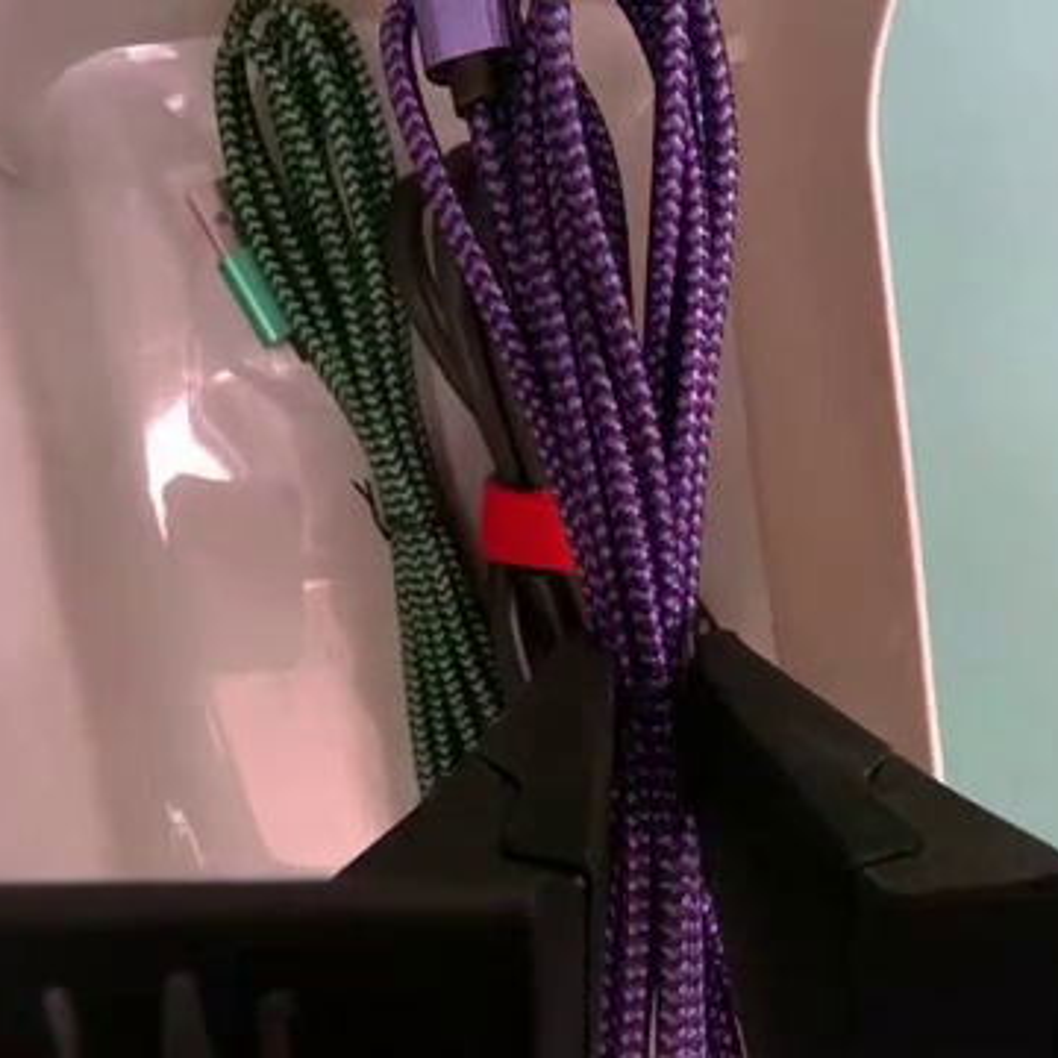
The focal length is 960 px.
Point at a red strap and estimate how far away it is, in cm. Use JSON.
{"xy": [527, 542], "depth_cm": 15.4}
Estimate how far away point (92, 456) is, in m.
0.17
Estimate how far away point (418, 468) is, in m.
0.17
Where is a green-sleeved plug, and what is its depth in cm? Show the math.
Position in the image: (245, 280)
Endpoints: (197, 189), (279, 342)
Span in pixels = √((279 − 197)² + (342 − 189)²) = 174 px
Physical span ≈ 2.9 cm
Depth = focal length × physical span / span in pixels = 960 × 2.9 / 174 = 16.0 cm
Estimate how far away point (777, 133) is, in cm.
15.2
